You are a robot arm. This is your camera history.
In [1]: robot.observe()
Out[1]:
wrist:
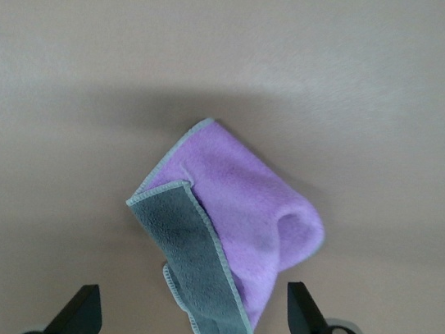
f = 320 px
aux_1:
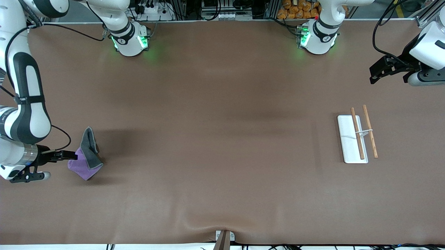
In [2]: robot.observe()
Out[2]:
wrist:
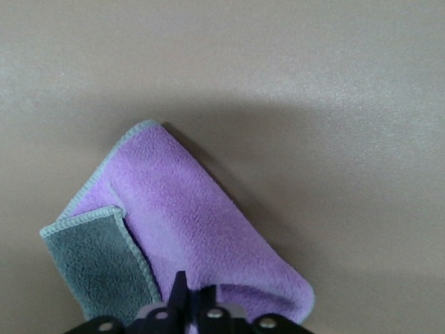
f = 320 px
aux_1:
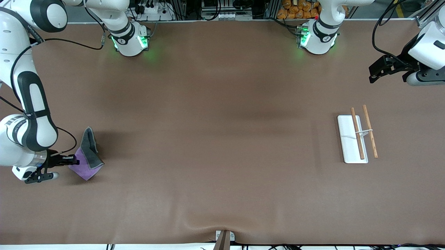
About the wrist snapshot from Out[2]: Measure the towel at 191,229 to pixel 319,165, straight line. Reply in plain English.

The distance is about 79mm.

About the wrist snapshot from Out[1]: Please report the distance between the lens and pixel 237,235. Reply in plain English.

I'd say 245mm.

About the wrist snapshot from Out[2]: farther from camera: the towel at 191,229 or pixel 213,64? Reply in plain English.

It would be pixel 213,64.

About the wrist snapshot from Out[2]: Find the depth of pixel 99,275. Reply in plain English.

Approximately 181mm.

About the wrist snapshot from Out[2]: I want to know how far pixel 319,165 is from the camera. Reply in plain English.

175mm from the camera.

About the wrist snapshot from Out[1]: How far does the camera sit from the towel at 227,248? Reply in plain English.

250mm from the camera.

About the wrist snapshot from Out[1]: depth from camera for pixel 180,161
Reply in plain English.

It's 252mm away.

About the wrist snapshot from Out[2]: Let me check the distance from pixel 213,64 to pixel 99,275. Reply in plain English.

137mm

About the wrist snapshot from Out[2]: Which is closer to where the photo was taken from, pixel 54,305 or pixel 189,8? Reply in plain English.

Pixel 189,8 is nearer.

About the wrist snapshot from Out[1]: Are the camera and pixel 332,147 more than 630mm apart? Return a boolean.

False

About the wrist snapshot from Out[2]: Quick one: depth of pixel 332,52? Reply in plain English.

Depth: 166mm.

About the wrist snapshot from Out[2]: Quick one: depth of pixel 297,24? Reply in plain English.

Somewhere near 167mm.

